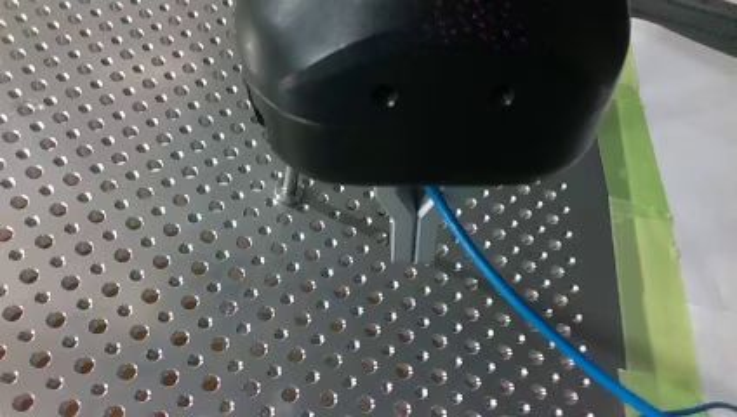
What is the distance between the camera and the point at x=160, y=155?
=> 12.6 in
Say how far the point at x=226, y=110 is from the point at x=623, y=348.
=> 11.6 in
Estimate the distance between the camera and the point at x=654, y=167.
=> 16.3 in
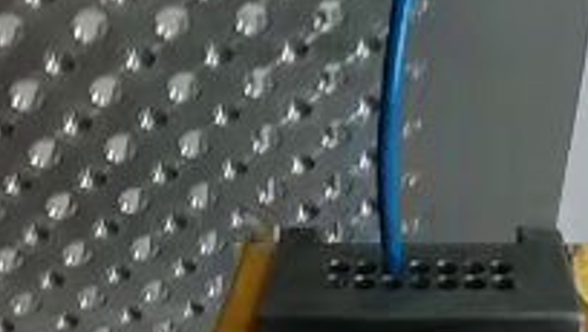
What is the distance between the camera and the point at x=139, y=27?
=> 9.0 in
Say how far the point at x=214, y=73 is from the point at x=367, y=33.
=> 1.7 in
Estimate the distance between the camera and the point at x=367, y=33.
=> 9.1 in
